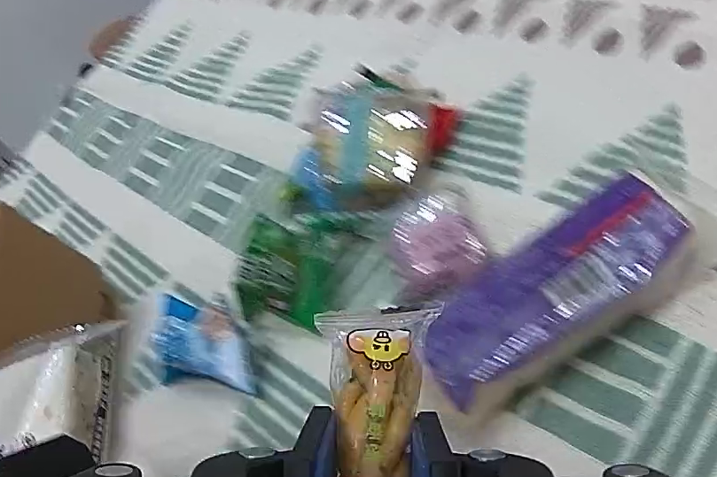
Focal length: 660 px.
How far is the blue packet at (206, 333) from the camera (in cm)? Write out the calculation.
Real size ≈ 3.4 cm
Edges: (202, 377), (210, 304)
Apparent size = √((210 - 202)² + (377 - 304)²) = 73 px
Distance from the camera = focal length × real size / apparent size = 660 × 3.4 / 73 = 30.7 cm
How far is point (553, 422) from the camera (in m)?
0.223
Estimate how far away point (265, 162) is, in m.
0.383
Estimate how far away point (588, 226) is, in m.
0.228
